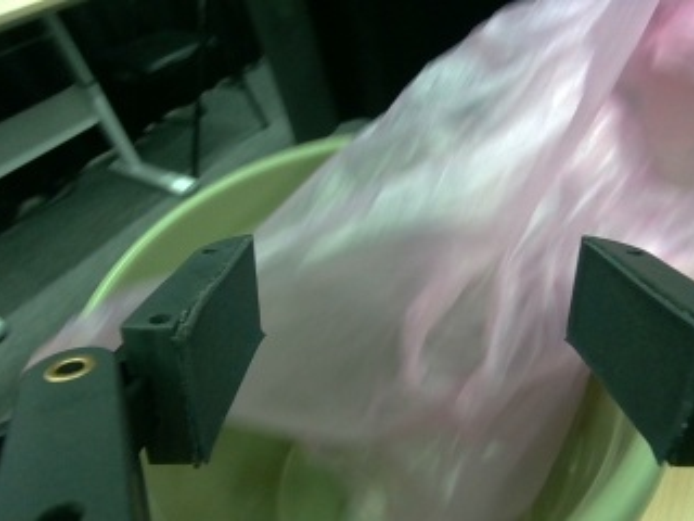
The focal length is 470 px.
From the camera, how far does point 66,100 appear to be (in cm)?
178.0

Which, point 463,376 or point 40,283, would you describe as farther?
point 40,283

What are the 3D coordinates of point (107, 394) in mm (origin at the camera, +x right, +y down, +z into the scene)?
(-31, 17, 63)

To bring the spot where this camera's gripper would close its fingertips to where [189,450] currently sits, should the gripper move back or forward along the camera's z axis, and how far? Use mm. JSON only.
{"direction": "back", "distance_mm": 36}

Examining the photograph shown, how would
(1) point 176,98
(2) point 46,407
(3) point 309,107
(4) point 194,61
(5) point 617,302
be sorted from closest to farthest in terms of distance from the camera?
(2) point 46,407 → (5) point 617,302 → (3) point 309,107 → (4) point 194,61 → (1) point 176,98

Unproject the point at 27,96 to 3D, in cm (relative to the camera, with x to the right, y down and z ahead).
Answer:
(-113.8, -58.5, 174.6)

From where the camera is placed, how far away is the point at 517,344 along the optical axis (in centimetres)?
16.0

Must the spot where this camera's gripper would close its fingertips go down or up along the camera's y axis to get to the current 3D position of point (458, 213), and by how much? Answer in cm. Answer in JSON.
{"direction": "up", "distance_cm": 2.3}

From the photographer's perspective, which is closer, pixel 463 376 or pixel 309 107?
pixel 463 376

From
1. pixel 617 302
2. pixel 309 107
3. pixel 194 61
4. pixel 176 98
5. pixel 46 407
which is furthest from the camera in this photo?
pixel 176 98

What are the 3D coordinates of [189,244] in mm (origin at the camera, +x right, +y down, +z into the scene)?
(-78, -8, 240)

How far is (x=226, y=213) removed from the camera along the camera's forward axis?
25.1 cm

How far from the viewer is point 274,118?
2.12 meters

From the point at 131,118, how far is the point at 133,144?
12.0cm

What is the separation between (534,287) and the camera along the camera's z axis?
0.16 metres

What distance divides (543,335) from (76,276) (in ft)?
5.58

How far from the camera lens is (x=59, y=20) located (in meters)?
1.63

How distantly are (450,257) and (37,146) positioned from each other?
1.96 m

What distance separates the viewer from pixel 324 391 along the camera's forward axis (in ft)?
0.57

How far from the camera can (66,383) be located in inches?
2.58

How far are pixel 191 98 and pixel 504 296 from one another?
7.761ft

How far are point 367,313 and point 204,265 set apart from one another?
80 mm

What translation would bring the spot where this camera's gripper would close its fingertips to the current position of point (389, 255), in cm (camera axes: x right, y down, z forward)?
(-0.3, -0.9, 4.3)

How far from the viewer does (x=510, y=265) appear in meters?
0.16

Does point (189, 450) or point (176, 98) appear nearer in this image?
point (189, 450)

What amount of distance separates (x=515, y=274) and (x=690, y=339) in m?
0.09

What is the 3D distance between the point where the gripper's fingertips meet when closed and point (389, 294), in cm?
4.9
